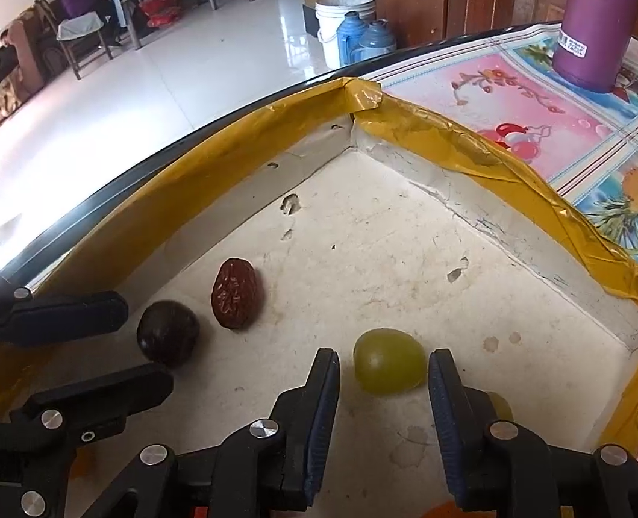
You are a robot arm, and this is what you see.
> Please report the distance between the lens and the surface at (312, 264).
approx. 162 mm
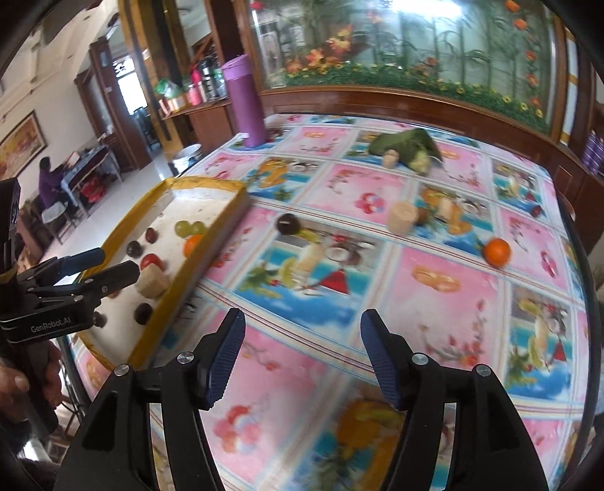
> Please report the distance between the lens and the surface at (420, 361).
approx. 70 mm
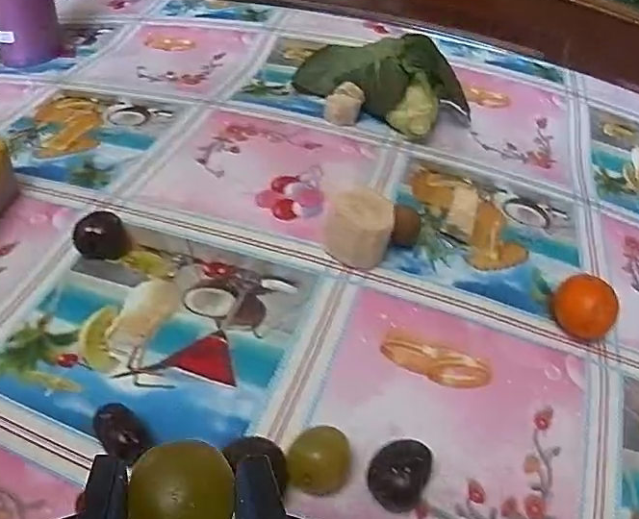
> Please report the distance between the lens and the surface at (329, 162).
approx. 385 mm
